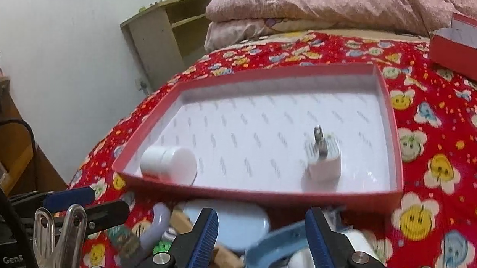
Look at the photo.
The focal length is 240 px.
camera-to-pale blue round lid distance: 16.9 cm
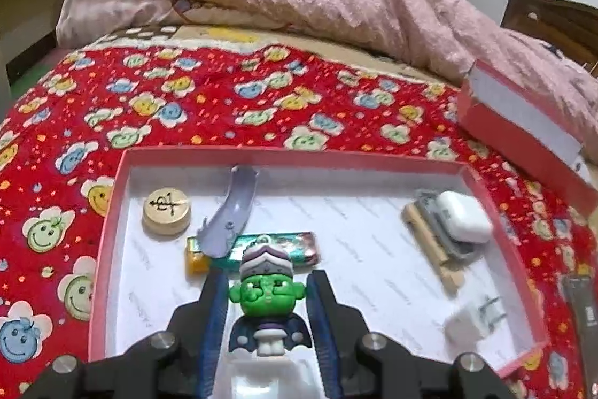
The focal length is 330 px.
camera-to-lighter distance: 12.7 cm
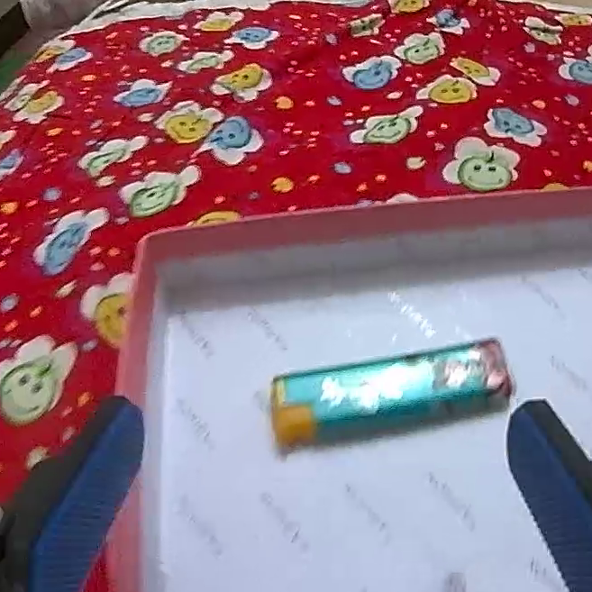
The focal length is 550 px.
camera-to-teal pack distance: 17.1 cm
